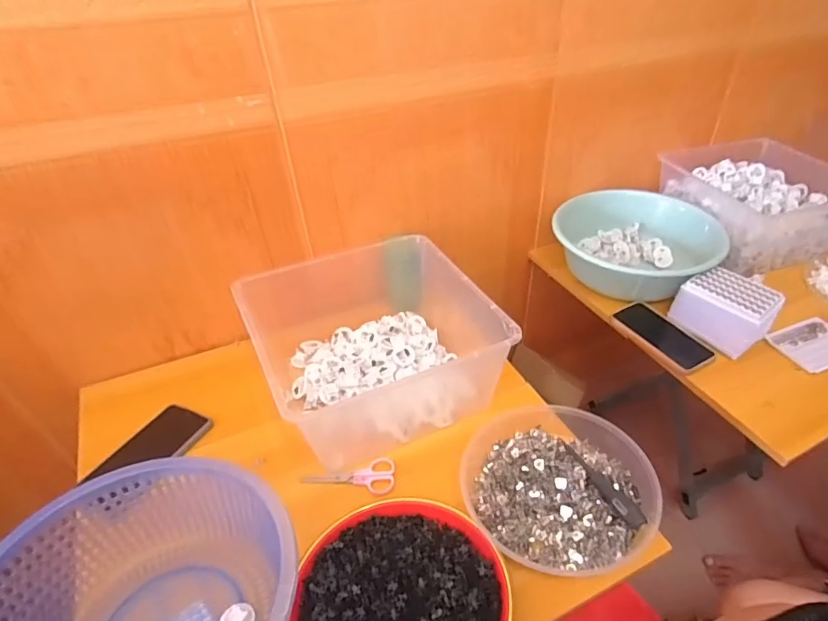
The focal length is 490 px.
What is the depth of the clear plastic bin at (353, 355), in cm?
71.2
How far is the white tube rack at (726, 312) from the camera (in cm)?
78.8
